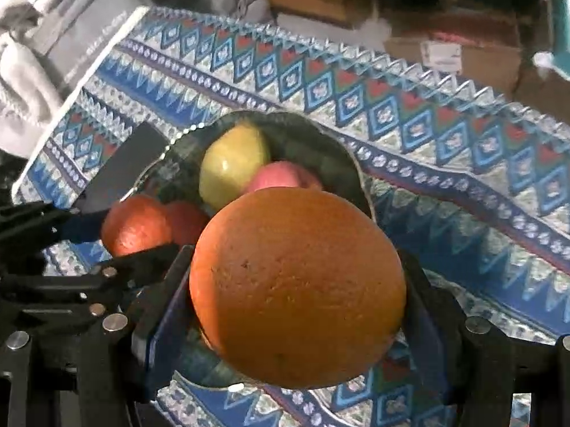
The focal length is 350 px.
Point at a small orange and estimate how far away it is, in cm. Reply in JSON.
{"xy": [136, 225], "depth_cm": 17.5}
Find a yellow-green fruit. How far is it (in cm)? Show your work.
Position in the image: (234, 158)
Edges: (202, 198), (259, 130)
Size in the image = sqrt((259 - 202)^2 + (198 - 130)^2) = 89 px
True size: about 7.8 cm
Distance = focal length * true size / size in the image = 350 * 7.8 / 89 = 30.7 cm
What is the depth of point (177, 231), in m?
0.191
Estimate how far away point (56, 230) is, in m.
0.179
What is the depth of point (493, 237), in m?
0.231
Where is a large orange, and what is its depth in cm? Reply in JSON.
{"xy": [295, 282], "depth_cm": 7.7}
